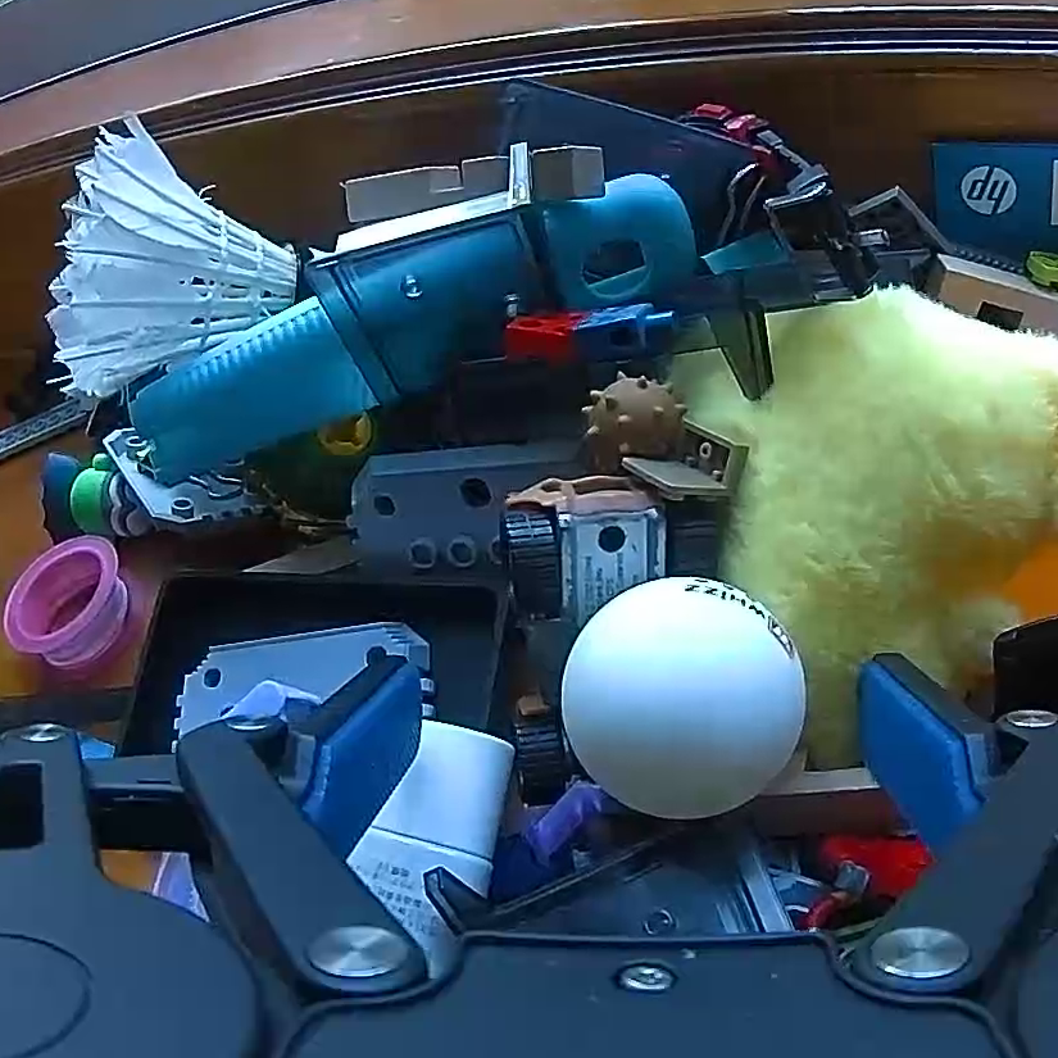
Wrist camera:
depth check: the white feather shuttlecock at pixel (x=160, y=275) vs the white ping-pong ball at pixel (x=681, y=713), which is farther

That's the white feather shuttlecock.

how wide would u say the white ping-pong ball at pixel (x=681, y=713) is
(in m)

I'd say 0.039 metres.

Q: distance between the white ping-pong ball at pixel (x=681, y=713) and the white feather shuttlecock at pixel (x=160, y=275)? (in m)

Close to 0.160 metres.

